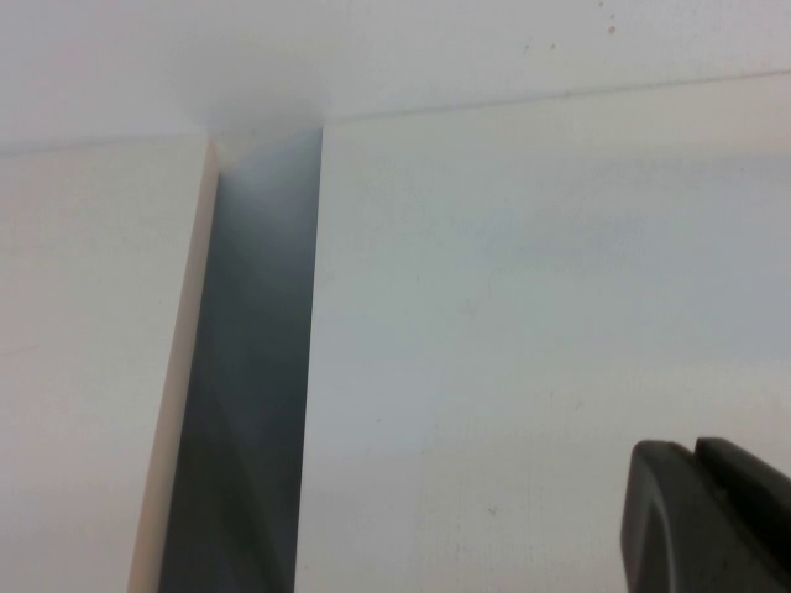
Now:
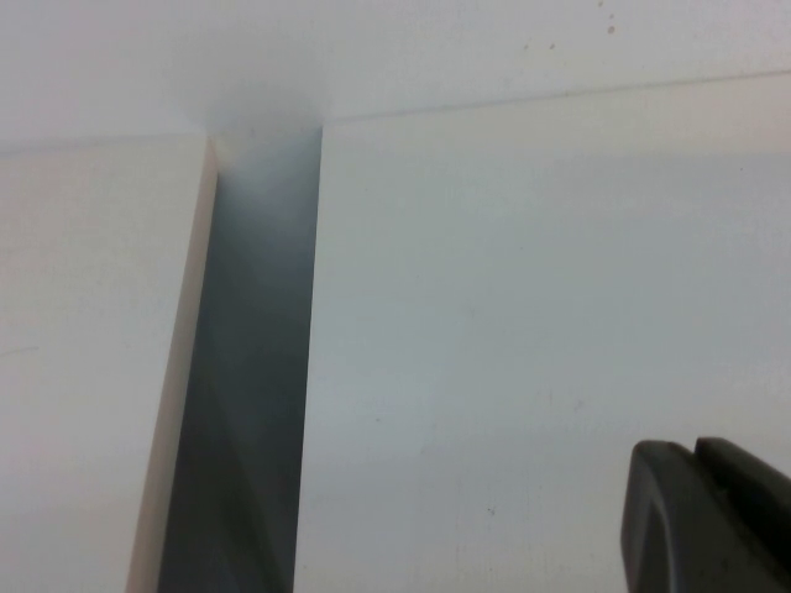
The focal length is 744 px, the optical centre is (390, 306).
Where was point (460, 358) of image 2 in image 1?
[461, 359]
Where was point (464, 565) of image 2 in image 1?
[464, 565]
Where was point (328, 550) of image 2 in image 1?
[328, 550]
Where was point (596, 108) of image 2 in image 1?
[597, 108]
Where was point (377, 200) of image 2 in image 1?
[378, 201]
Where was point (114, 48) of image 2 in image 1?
[115, 49]
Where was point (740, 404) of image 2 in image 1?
[742, 404]
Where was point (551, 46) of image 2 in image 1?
[552, 46]
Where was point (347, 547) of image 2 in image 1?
[348, 548]
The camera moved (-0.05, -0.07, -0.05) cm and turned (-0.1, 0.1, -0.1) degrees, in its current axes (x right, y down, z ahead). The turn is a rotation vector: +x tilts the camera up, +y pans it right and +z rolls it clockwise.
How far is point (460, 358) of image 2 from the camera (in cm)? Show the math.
Same point in image 1: (461, 359)
Lens distortion: small
Without the rotation = (461, 359) rotated by (0.1, -0.1, 0.1) degrees = (460, 358)
Shift in x = 460 - 460 = 0 px, too small to triangulate
Estimated depth: about 36.6 cm
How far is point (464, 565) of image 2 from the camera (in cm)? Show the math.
Same point in image 1: (464, 565)
Lens distortion: small
Without the rotation = (464, 565) rotated by (0.1, -0.1, 0.1) degrees = (462, 564)
Shift in x = 462 - 464 = -2 px, too small to triangulate
Estimated depth: about 27.8 cm
